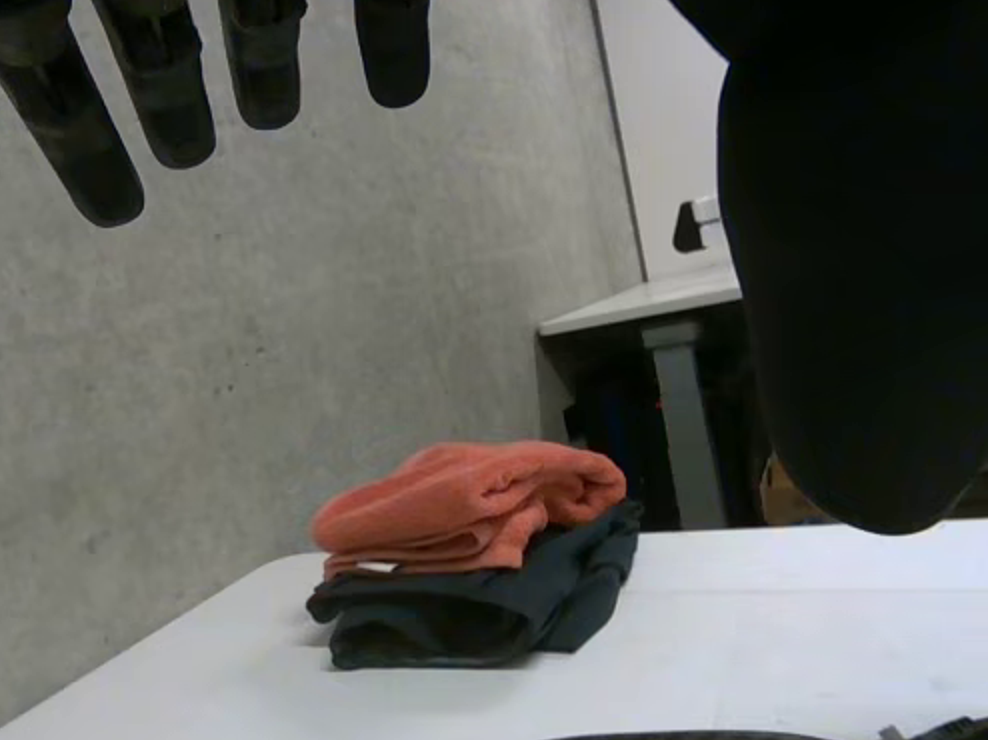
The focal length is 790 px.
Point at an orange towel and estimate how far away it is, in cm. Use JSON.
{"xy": [463, 509], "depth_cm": 54.1}
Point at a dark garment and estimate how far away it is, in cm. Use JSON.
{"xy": [481, 619], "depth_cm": 53.8}
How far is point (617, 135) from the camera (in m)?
2.641
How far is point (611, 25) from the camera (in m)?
2.601
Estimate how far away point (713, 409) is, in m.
1.716
